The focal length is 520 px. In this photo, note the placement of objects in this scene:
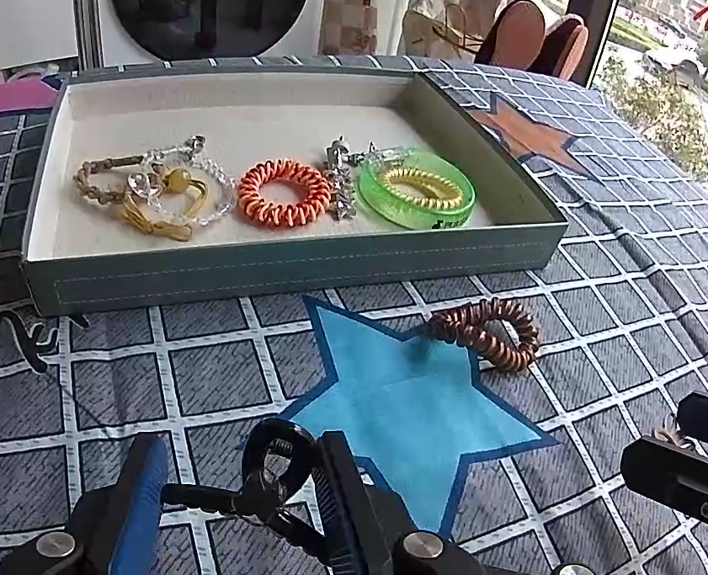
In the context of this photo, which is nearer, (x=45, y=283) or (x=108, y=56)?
(x=45, y=283)

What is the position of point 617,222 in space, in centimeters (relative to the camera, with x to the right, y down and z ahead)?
(21.1, -5.2, 37.1)

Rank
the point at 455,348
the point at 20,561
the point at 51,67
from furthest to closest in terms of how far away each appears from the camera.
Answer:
the point at 51,67
the point at 455,348
the point at 20,561

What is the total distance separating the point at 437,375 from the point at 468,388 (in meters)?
0.016

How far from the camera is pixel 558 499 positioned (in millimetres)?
199

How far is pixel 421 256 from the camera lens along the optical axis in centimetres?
26.2

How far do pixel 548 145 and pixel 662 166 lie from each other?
0.588 feet

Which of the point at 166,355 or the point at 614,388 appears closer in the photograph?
the point at 166,355

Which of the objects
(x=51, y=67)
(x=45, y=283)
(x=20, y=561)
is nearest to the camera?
(x=20, y=561)

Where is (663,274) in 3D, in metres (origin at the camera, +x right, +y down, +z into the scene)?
(0.232, -0.013, 0.336)

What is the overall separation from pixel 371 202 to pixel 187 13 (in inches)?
42.09

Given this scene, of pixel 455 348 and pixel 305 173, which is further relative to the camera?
pixel 305 173

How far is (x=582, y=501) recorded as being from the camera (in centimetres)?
20.1

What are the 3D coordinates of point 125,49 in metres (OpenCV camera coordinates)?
(-0.527, -0.596, 1.087)

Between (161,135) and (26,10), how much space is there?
1011mm

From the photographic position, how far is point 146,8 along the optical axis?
1038 millimetres

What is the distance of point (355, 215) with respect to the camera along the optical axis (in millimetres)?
302

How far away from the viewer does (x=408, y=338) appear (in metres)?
0.247

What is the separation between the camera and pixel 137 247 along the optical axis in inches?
9.80

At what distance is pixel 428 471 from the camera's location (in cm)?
19.8

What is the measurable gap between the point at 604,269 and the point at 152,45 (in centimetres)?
117.1

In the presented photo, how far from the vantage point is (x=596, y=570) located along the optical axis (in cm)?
17.7

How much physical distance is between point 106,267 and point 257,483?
132 millimetres
